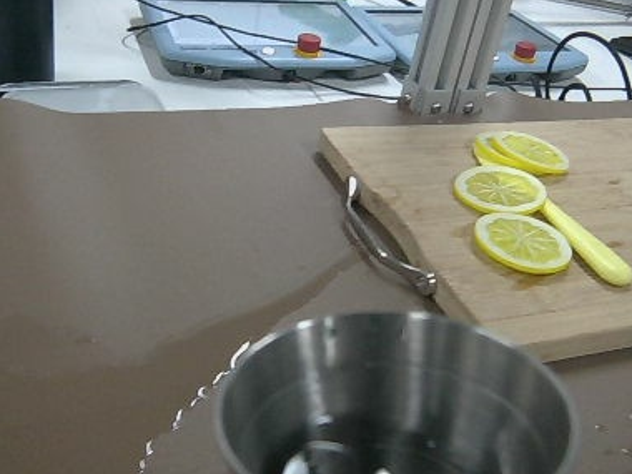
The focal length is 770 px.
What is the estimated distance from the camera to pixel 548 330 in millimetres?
401

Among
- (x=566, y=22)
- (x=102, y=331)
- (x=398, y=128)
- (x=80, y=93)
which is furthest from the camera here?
(x=566, y=22)

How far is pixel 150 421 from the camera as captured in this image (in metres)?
0.333

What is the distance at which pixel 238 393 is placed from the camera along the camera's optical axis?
8.42 inches

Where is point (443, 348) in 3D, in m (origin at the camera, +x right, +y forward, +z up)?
(0.038, 0.232, -0.033)

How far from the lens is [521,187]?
1.674 feet

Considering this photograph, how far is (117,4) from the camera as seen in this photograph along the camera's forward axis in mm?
1068

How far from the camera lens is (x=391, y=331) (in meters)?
0.233

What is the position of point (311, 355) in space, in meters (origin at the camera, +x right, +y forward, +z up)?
(-0.001, 0.230, -0.035)

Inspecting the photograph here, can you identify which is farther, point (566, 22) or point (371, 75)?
point (566, 22)

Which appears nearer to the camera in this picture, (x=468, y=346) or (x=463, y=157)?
(x=468, y=346)

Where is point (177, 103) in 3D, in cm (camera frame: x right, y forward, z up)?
(-15.0, 83.2, 14.4)

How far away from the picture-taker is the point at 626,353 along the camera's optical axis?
423 millimetres

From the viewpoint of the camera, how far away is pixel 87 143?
52.1cm

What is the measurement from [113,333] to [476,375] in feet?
0.673

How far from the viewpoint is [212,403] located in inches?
13.65

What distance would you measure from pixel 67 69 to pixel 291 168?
0.443 metres

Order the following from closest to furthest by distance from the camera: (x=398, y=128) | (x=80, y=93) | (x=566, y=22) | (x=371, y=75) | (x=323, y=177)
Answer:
(x=323, y=177) → (x=398, y=128) → (x=80, y=93) → (x=371, y=75) → (x=566, y=22)

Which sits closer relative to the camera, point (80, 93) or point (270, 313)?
point (270, 313)

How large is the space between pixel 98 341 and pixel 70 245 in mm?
80

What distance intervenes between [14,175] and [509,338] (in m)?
0.308

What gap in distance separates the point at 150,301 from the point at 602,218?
30.1 centimetres
